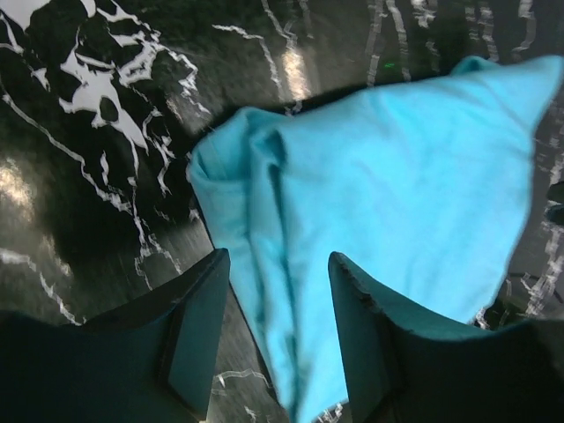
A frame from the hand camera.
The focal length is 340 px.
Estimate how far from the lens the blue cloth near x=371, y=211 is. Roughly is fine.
The estimated depth of the blue cloth near x=371, y=211 from the camera is 7 in.

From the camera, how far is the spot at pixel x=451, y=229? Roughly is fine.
The photo places the spot at pixel x=451, y=229 at a depth of 9 in.

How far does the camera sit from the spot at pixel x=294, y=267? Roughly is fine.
As far as I can tell, the spot at pixel x=294, y=267 is 7 in from the camera.

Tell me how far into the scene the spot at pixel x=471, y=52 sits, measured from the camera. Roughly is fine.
The distance from the camera to the spot at pixel x=471, y=52 comes out to 8 in.

